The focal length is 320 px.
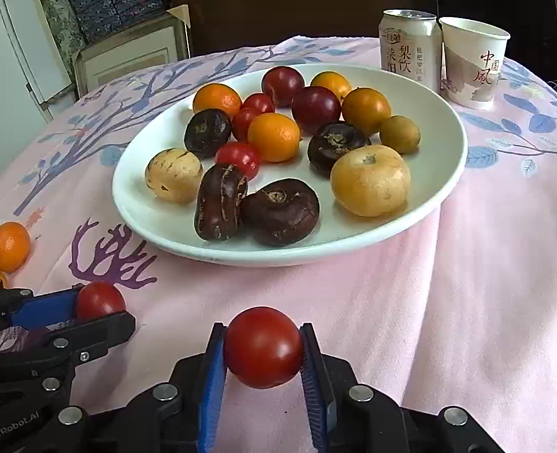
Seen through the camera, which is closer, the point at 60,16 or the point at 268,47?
the point at 268,47

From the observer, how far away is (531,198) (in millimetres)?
164

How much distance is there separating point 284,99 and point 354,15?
83.7 centimetres

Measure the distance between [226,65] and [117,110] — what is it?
177 millimetres

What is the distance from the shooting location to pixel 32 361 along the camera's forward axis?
3.34 inches

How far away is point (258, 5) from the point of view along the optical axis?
2.960 feet

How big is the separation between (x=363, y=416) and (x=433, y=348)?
0.072 metres

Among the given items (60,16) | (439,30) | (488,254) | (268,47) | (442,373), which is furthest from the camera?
(60,16)

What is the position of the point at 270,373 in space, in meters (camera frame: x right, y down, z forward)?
(-0.002, 0.050, 0.100)

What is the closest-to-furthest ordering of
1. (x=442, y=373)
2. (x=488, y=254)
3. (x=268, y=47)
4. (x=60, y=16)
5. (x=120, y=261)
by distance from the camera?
(x=442, y=373), (x=488, y=254), (x=120, y=261), (x=268, y=47), (x=60, y=16)

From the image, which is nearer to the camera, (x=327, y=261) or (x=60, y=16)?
(x=327, y=261)

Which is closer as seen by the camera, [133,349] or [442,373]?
[442,373]

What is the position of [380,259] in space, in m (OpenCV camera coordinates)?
(0.054, 0.017, 0.162)

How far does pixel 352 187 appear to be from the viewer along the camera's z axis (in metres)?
0.159

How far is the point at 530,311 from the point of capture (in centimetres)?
11.6

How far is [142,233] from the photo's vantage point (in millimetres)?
154

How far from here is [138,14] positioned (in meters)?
1.060

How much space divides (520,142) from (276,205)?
0.219 m

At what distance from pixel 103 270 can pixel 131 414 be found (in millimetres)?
156

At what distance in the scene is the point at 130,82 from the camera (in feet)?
1.664

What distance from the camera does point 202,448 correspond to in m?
0.059

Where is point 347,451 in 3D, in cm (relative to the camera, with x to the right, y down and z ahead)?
(1.7, 5.3, 6.1)

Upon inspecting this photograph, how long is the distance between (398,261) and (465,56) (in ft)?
0.708
